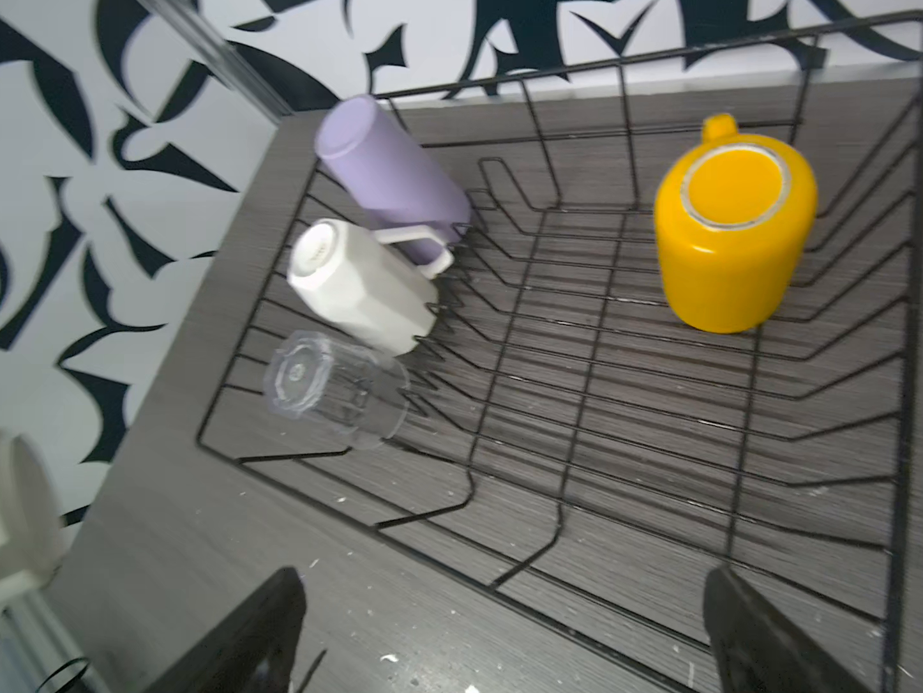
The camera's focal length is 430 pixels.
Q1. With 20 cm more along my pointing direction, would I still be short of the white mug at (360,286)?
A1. Yep.

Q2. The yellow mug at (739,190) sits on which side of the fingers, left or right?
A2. Right.

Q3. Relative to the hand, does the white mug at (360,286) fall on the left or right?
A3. Left.

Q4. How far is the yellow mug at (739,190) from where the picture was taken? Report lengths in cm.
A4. ~22.8 cm.

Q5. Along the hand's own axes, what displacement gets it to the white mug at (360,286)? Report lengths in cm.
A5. Left 11.5 cm; down 2.1 cm; forward 24.2 cm.

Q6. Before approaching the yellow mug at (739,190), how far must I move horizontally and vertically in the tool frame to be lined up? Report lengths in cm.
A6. Right 12.0 cm; up 5.3 cm.

